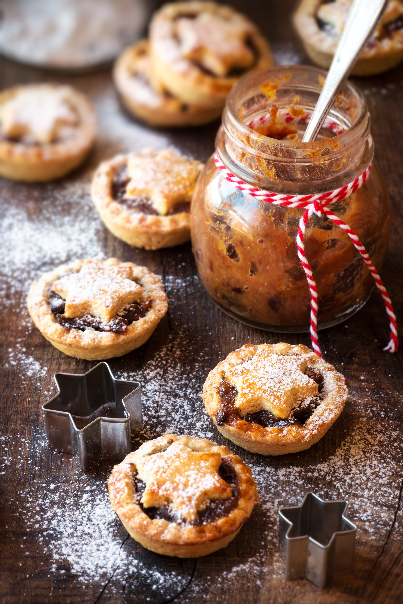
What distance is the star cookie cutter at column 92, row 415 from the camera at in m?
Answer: 0.418
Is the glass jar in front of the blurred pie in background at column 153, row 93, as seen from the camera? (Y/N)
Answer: Y
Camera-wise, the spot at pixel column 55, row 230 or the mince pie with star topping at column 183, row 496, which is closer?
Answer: mince pie with star topping at column 183, row 496
